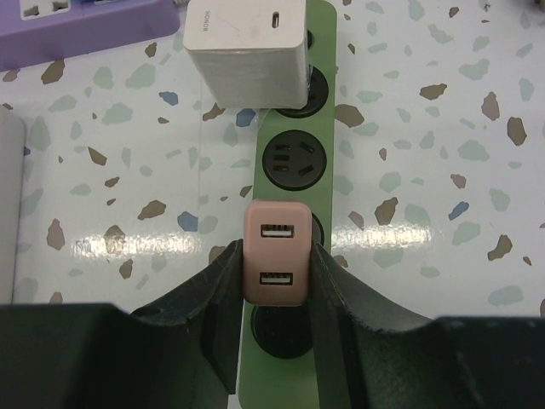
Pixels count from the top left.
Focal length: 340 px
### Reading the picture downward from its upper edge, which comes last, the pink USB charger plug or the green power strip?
the green power strip

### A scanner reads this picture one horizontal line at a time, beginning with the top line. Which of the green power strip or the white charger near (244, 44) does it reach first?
the white charger

